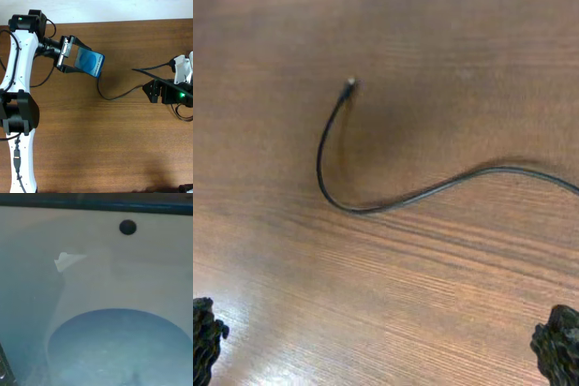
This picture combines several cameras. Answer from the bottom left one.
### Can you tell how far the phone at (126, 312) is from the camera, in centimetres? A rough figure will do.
6 centimetres

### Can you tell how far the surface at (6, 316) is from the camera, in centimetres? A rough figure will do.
7 centimetres

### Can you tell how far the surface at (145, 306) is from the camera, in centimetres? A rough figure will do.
6 centimetres

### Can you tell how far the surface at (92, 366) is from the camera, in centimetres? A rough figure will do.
8 centimetres

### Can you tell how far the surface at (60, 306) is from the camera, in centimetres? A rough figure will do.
6 centimetres

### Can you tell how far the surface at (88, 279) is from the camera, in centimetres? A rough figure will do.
6 centimetres

